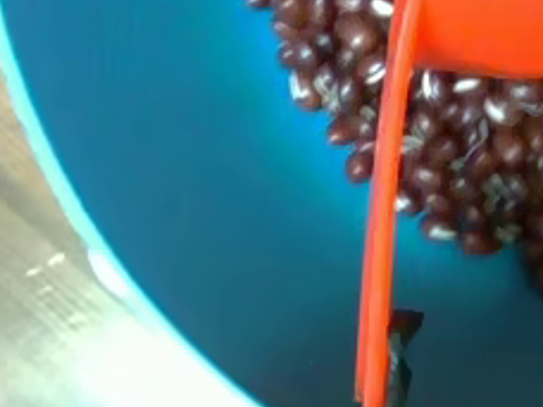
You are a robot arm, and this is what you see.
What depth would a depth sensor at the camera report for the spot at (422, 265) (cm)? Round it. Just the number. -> 14
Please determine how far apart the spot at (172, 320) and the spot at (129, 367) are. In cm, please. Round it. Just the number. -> 14
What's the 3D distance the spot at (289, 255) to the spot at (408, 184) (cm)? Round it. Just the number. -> 3
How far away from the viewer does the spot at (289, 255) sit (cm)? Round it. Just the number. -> 13
